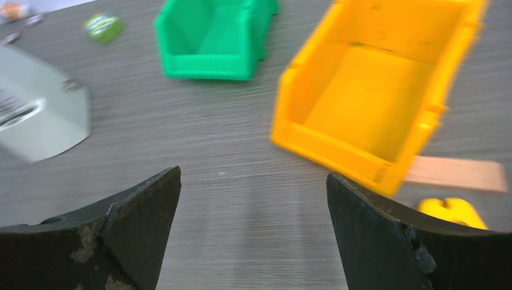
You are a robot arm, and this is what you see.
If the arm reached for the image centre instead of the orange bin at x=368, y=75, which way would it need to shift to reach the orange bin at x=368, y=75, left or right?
right
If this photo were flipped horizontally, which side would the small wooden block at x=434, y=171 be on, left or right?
left
